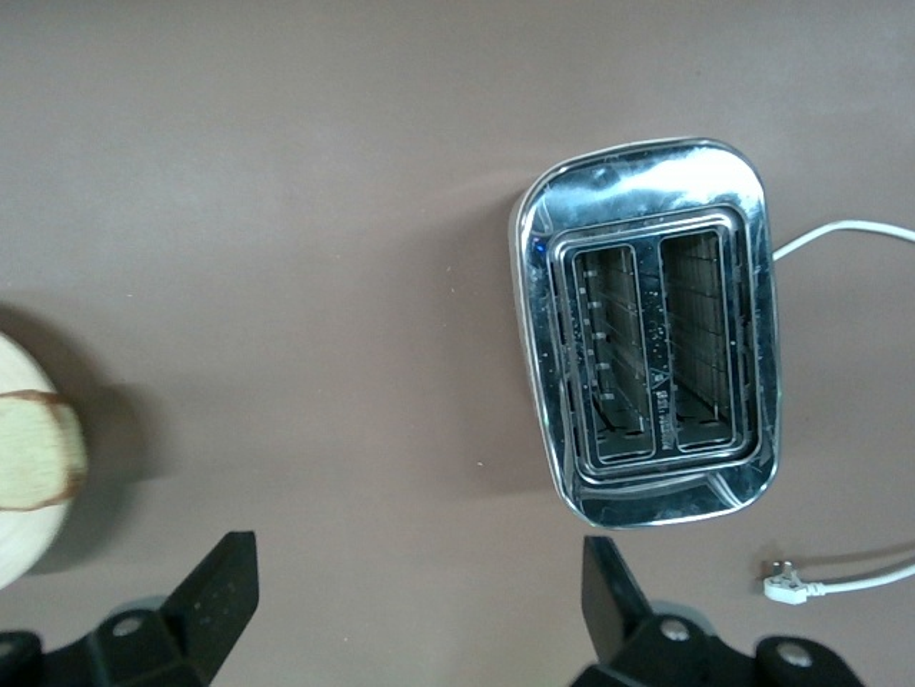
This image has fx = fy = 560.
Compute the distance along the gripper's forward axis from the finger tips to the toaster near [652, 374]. 19.3 cm
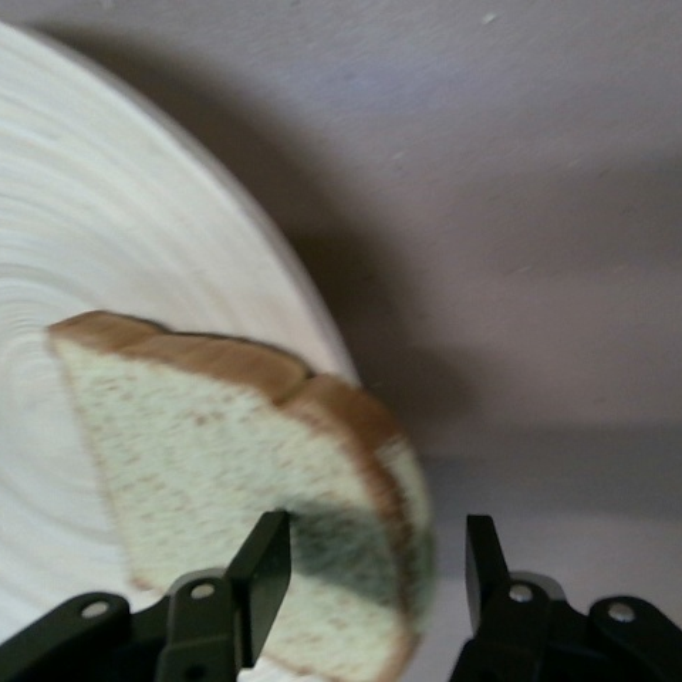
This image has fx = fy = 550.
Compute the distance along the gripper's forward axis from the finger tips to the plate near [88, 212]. 2.4 cm
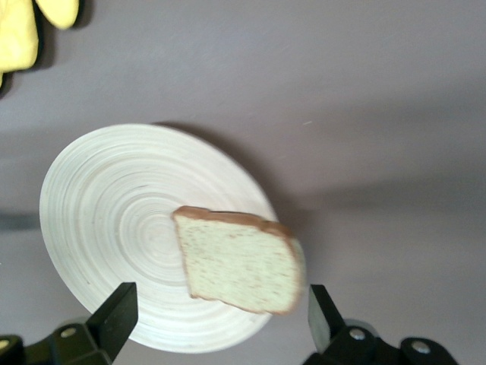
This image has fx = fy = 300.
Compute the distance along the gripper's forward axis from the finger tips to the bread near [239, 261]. 12.8 cm
